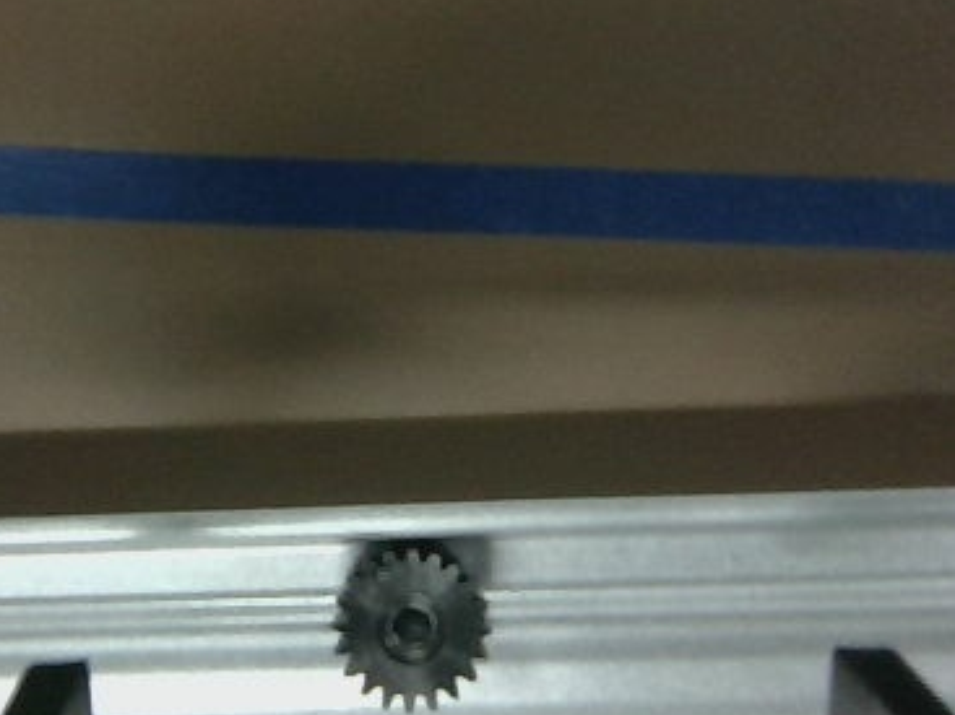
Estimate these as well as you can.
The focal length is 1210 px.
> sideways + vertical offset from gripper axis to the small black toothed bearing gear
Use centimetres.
0.5 centimeters left, 0.6 centimeters up
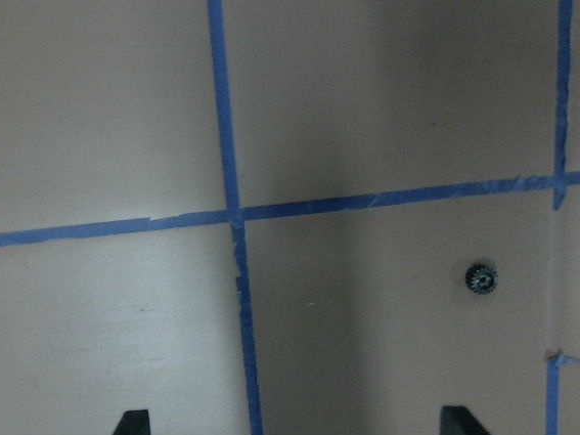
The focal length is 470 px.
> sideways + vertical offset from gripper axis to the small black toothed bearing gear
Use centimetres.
15.7 centimeters right, 1.3 centimeters up
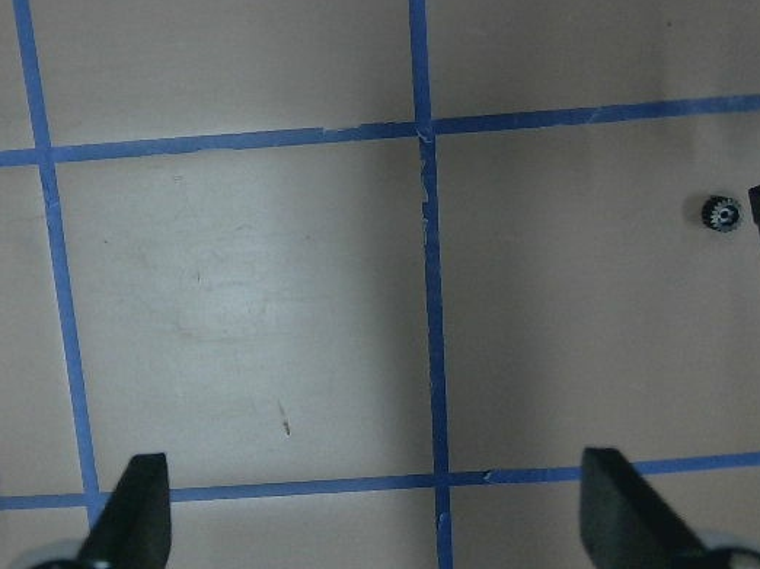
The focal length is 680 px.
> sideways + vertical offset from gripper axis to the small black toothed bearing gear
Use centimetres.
23.4 centimeters right, 3.5 centimeters up
